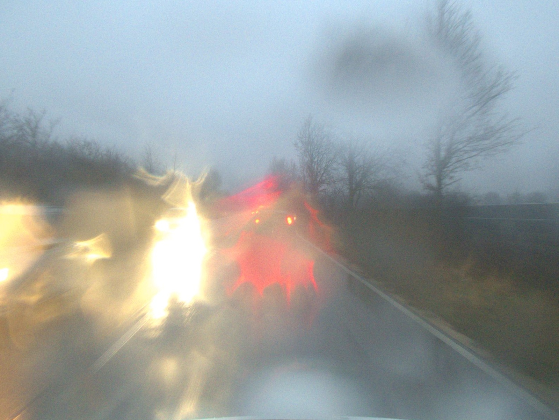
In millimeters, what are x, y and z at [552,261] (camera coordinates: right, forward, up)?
(5891, 12203, -1061)

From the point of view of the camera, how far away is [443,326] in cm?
763

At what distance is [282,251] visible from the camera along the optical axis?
757 inches

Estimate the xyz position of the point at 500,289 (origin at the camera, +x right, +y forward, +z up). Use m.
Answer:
(4.43, 11.36, -1.53)

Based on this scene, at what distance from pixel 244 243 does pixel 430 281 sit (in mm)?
8645

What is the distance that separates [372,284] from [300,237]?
24.4ft

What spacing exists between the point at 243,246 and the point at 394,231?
15.0m

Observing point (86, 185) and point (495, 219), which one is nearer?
point (495, 219)

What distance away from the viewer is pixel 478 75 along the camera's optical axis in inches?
729

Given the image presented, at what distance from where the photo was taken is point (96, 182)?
36.0 m

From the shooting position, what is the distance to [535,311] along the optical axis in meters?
8.81

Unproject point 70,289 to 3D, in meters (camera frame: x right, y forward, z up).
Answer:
(-3.12, 8.38, -1.13)

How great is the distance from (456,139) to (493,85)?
102 inches

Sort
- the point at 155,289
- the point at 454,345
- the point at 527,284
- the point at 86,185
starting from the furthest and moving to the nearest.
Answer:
the point at 86,185, the point at 527,284, the point at 155,289, the point at 454,345

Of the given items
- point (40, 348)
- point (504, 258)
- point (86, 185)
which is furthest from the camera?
point (86, 185)

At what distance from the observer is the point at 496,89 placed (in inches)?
758

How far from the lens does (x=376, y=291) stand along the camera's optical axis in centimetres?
1090

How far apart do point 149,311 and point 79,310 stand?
1.09 metres

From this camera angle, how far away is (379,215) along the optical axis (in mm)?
32482

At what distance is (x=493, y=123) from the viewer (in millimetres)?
18966

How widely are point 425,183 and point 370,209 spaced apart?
1171 cm

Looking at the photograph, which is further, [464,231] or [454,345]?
[464,231]

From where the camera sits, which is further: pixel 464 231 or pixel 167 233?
pixel 167 233
